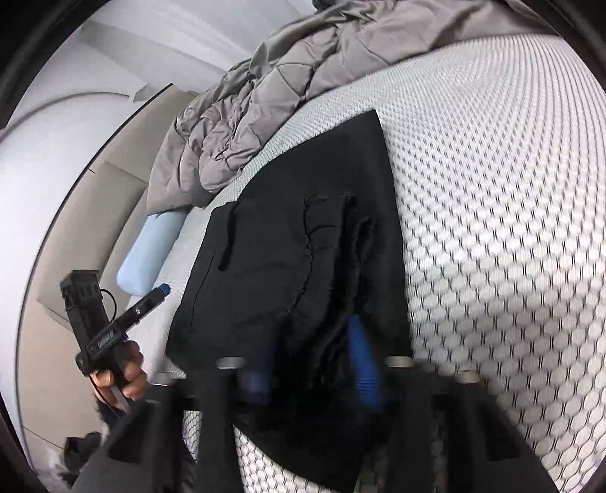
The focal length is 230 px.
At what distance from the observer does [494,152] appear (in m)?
0.127

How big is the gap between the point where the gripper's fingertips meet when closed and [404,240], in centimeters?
8.3

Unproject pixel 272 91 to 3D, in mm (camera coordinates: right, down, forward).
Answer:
(-110, -452, 504)

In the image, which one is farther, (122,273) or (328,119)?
(122,273)

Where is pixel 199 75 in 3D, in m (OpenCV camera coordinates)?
(-1.025, -1.663, 1.427)

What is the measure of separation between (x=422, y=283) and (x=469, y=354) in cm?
5.3

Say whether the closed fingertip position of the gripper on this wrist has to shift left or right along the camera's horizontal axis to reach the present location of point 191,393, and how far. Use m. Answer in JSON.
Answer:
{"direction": "left", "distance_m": 0.042}

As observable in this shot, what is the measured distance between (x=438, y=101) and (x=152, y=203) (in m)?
1.121

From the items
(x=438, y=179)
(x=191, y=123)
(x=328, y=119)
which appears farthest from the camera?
(x=191, y=123)

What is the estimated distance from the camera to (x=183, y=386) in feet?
0.210

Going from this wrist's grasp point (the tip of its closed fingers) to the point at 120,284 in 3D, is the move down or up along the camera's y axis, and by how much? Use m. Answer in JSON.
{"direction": "down", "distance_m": 0.086}

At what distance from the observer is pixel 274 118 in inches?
20.96

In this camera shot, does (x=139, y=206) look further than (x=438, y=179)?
Yes

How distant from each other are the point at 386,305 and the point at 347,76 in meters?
0.504

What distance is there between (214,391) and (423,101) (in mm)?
323

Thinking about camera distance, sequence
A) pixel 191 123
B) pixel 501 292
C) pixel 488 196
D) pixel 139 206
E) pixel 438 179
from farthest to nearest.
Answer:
pixel 139 206 > pixel 191 123 > pixel 438 179 > pixel 488 196 > pixel 501 292

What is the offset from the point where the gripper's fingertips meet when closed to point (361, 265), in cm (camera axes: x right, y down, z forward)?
(3.1, -3.3, 2.1)

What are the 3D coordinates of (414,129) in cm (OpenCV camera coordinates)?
(10.6, -13.5, 19.9)

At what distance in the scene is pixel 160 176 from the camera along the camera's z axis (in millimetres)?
835

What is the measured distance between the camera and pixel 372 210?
0.165m

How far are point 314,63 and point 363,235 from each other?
0.552 metres

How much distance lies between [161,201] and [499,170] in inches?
43.67

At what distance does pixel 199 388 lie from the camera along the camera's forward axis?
0.062 metres

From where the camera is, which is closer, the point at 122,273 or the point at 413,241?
the point at 413,241

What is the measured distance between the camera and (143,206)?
1.209 meters

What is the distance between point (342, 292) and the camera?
0.462ft

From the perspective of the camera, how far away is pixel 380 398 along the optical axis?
0.064 m
